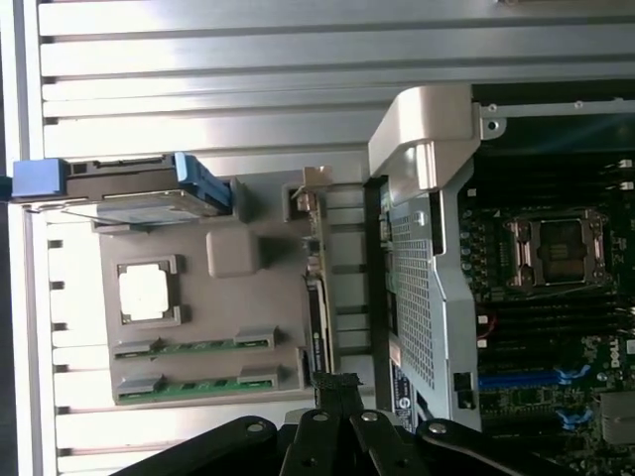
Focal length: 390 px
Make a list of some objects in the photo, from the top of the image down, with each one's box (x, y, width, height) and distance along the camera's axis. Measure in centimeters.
1. black computer motherboard: [458, 153, 177, 323]; 36.3 cm
2. green RAM module: [115, 339, 154, 20]; 35.7 cm
3. green RAM module: [119, 378, 154, 26]; 35.1 cm

